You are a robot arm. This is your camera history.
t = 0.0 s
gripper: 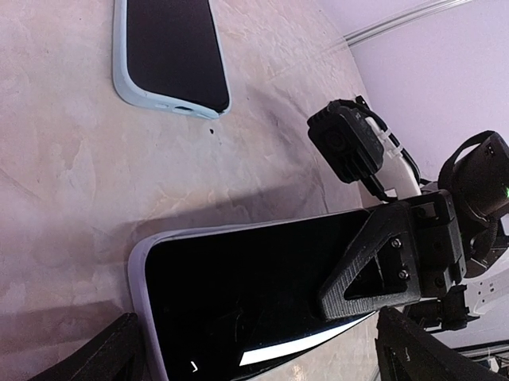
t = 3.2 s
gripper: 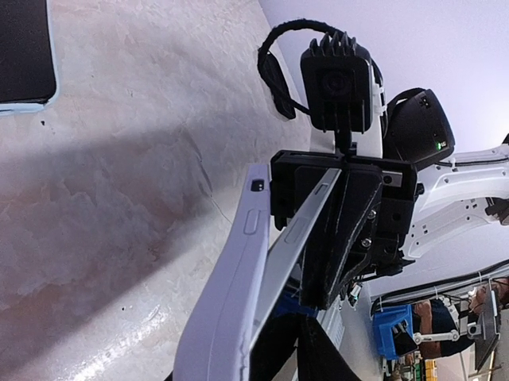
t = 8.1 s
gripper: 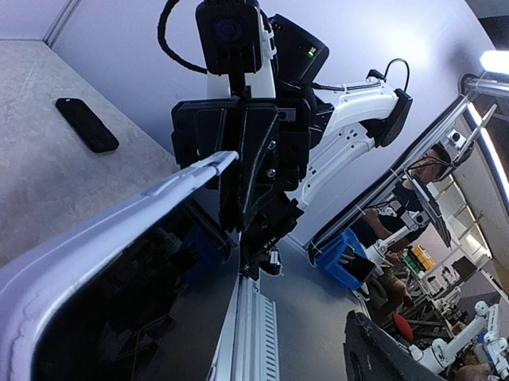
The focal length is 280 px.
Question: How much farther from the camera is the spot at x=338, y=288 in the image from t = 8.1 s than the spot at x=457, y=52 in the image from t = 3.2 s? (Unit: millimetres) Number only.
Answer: 260

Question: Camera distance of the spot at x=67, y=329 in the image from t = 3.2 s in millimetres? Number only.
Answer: 109

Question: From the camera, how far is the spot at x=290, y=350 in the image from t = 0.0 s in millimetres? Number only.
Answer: 118

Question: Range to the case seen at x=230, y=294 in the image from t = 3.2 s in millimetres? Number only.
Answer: 65

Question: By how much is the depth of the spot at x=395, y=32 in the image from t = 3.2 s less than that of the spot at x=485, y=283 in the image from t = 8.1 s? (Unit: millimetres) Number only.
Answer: 1686

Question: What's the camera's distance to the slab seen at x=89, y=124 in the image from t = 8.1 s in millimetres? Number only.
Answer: 455

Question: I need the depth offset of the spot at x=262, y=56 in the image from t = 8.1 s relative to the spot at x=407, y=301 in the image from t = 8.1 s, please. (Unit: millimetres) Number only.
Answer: -2774

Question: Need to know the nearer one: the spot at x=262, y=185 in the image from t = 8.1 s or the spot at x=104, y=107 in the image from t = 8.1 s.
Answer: spot at x=262, y=185 in the image from t = 8.1 s

